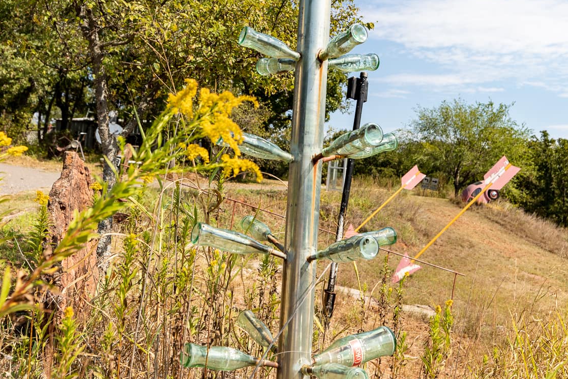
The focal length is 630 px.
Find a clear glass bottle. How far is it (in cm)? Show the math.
Pixel: (228, 241)
Edges: (191, 231), (285, 256)
Apparent size = sqrt((285 - 191)^2 + (256 - 231)^2) = 97 px
Physical size ≈ 21.9 cm
Depth = focal length * physical size / apparent size = 630 * 21.9 / 97 = 142.2 cm
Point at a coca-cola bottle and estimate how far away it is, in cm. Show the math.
Pixel: (359, 348)
Edges: (313, 359), (395, 338)
Apparent size = sqrt((395 - 313)^2 + (359 - 338)^2) = 85 px
Physical size ≈ 19.8 cm
Depth = focal length * physical size / apparent size = 630 * 19.8 / 85 = 146.8 cm
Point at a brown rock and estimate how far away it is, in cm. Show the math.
Pixel: (58, 221)
Edges: (69, 150), (75, 308)
Apparent size = sqrt((75 - 69)^2 + (308 - 150)^2) = 158 px
Physical size ≈ 68.4 cm
Depth = focal length * physical size / apparent size = 630 * 68.4 / 158 = 272.7 cm
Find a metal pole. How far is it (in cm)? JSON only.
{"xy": [304, 192], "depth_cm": 151.2}
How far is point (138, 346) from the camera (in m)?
1.868
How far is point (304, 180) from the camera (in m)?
1.509
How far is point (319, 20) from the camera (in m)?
1.564
